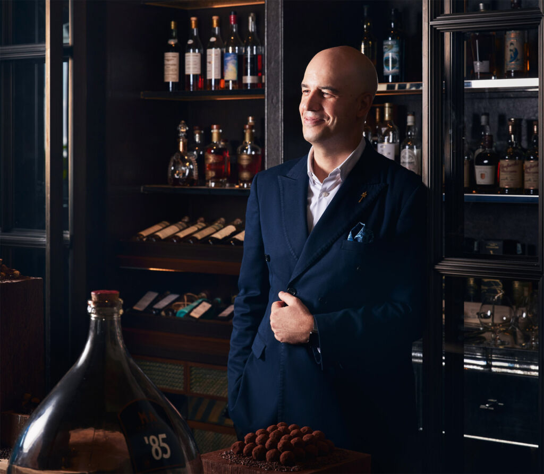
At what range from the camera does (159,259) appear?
3350mm

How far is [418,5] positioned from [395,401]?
1.93 metres

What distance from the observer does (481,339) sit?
231 centimetres

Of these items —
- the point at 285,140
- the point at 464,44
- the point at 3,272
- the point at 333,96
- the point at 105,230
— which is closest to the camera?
the point at 3,272

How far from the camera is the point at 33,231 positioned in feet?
10.0

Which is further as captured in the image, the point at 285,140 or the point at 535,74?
the point at 285,140

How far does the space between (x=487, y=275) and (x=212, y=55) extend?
5.97 ft

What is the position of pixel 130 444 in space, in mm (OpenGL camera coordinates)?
(-143, -210, -704)

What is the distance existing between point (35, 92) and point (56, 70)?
0.24m

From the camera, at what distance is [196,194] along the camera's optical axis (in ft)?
12.1

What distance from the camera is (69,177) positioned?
10.9 feet

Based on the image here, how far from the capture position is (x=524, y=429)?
2.23 meters

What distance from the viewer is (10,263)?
9.98 ft

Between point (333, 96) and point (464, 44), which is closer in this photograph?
point (333, 96)

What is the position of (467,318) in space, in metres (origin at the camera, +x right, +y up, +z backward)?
(0.64, -0.27, -2.29)

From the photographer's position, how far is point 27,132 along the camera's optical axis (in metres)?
3.13

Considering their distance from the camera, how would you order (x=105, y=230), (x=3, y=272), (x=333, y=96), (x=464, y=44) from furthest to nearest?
(x=105, y=230), (x=464, y=44), (x=333, y=96), (x=3, y=272)

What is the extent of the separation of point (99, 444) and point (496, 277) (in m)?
1.70

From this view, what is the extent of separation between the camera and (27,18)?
3098 mm

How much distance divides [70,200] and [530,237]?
83.3 inches

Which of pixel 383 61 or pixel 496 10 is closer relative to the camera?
pixel 496 10

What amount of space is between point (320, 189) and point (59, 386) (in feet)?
4.29

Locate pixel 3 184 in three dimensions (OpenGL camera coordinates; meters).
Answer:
(-1.19, 0.23, -3.09)
